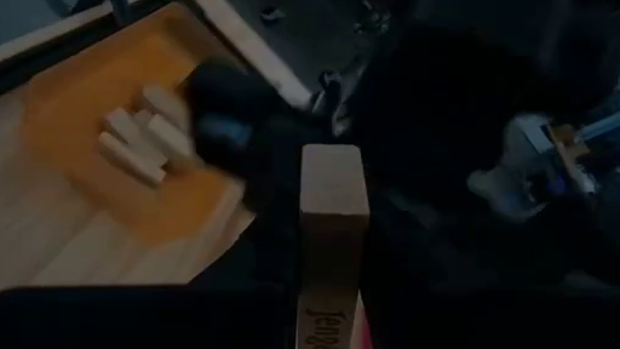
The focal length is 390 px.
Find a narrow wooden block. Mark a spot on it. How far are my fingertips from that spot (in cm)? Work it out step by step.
Where the fingertips would meet: at (332, 210), depth ≈ 11.0 cm
Narrow wooden block: at (114, 149), depth ≈ 37.3 cm
Forward = object depth - fingertip depth = 37.3 - 11.0 = 26.3 cm
Right of the fingertips ≈ -18.3 cm
Down from the fingertips ≈ -1.1 cm
Total distance = √(forward² + right² + down²) = √(26.3² + (-18.3)² + (-1.1)²) = 32.1 cm
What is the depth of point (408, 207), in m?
0.152
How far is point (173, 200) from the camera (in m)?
0.424
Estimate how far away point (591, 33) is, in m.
0.115
